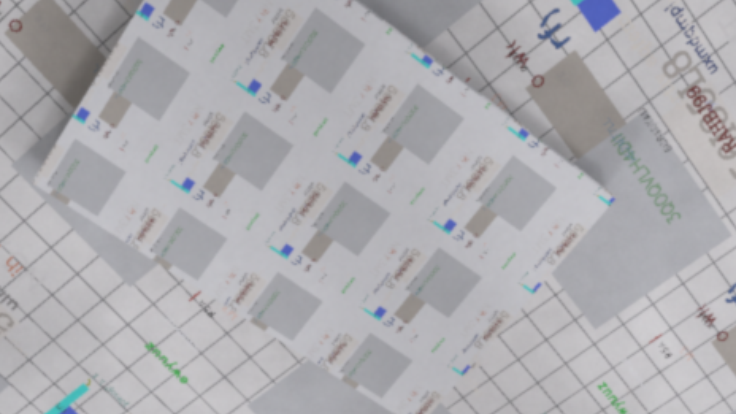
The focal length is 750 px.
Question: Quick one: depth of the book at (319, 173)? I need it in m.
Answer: Its depth is about 0.359 metres.

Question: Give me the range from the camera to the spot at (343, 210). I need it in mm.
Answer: 364 millimetres from the camera.

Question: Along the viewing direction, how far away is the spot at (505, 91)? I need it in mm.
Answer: Roughly 367 millimetres.

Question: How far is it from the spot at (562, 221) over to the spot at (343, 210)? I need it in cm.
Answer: approx 10.7 centimetres

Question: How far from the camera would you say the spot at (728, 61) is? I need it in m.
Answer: The spot at (728, 61) sits about 0.366 metres away.

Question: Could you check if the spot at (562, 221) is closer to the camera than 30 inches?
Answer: Yes.

